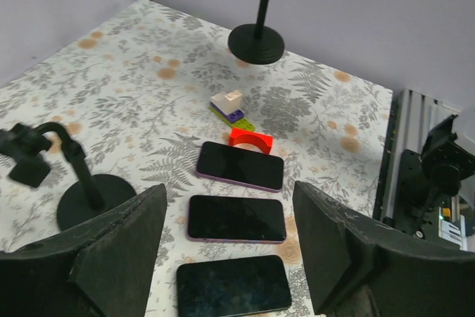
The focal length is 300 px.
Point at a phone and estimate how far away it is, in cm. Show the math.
Location: (238, 287)
Opposite edges: (177, 293), (287, 282)
Size in pixels = √((287 - 177)² + (293 - 282)²) = 111 px
Physical size ≈ 14.6 cm
Depth = focal length × physical size / size in pixels = 300 × 14.6 / 111 = 39.5 cm
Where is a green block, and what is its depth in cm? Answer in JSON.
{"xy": [243, 123], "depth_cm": 57.0}
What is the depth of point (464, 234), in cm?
49.3
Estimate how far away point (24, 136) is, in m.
0.262
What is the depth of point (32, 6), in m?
0.572
